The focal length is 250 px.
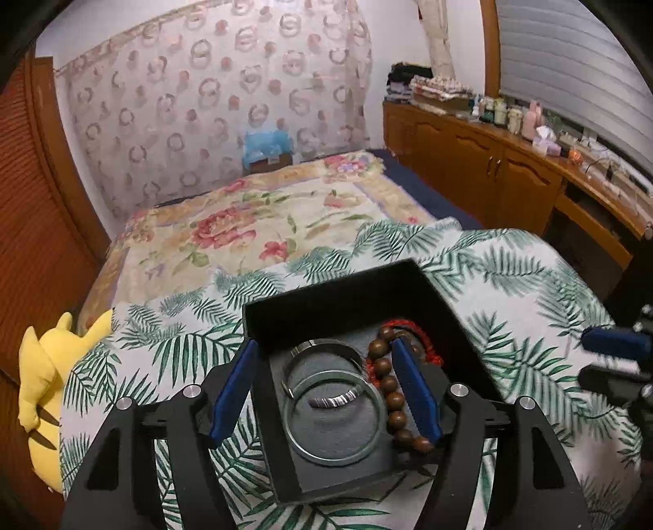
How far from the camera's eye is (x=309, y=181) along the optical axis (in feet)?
3.556

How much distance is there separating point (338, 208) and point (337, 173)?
1.108 ft

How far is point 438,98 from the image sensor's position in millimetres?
1142

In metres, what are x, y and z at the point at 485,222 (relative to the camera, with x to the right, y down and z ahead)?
(0.921, -0.316, 1.215)

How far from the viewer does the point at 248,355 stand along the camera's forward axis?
0.345 feet

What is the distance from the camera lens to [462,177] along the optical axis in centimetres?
126.8

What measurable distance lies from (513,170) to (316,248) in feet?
3.496

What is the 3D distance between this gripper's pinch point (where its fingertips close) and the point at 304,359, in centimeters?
6.6

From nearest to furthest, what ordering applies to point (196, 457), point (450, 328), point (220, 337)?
point (196, 457) < point (450, 328) < point (220, 337)

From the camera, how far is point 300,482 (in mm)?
124

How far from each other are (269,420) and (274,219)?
32.81 inches

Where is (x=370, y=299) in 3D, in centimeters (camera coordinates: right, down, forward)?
(3.3, 1.6, 18.6)

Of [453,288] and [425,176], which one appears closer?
[453,288]

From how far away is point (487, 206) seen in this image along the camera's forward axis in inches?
45.42

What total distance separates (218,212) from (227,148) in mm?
936

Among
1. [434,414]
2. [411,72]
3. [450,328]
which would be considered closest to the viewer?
[434,414]

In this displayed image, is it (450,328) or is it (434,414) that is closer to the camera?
(434,414)

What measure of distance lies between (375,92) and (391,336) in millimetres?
2130

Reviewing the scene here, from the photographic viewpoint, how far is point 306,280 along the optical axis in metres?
0.622

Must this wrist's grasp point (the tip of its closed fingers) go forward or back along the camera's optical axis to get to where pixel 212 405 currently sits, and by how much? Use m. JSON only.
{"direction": "back", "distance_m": 0.060}

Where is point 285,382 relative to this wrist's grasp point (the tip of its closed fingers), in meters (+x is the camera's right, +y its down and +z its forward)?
(-0.029, 0.042, 0.041)

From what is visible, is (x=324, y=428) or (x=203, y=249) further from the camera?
(x=203, y=249)

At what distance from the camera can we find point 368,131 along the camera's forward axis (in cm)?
181.8

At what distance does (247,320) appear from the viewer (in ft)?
0.513

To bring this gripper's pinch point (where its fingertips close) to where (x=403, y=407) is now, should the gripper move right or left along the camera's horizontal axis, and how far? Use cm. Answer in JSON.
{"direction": "right", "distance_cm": 5.3}

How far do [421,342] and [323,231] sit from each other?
65.3 cm

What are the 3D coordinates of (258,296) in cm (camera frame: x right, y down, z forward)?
(-16.2, 4.6, 59.0)
